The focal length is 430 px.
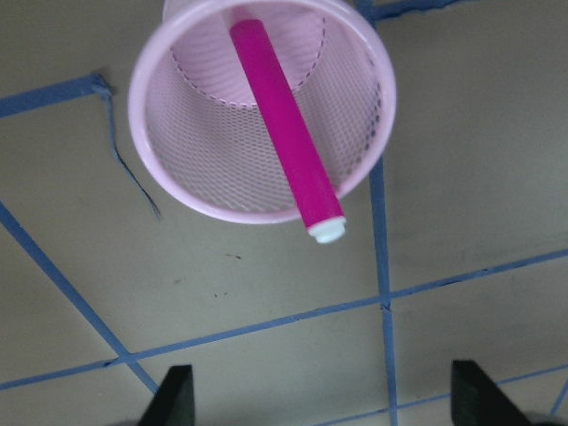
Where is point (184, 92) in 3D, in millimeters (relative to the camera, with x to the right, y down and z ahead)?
(-48, -58, 211)

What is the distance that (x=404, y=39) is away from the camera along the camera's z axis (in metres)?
0.236

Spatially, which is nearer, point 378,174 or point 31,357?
point 378,174

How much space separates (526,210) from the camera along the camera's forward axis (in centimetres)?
33.9

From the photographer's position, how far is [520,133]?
28.8cm

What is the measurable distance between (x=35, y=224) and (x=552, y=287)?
44.5cm

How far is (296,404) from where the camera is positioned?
1.644 feet

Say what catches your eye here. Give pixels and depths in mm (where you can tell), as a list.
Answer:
- magenta pen (281, 123): 159 mm
- pink mesh cup (188, 171)

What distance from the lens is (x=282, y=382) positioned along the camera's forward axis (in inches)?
18.22

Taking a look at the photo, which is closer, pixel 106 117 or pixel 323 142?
pixel 323 142

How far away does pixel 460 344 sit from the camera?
46.1cm

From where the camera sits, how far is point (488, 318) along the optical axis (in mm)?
435

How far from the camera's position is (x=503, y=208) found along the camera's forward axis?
334 mm

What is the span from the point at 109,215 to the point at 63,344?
0.156 m

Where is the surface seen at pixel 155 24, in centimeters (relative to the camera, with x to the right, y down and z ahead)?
(-6.3, -9.3, 21.5)

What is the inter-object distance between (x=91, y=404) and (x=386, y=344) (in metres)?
0.306

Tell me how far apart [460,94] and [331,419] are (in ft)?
1.425

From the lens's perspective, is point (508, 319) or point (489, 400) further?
point (508, 319)
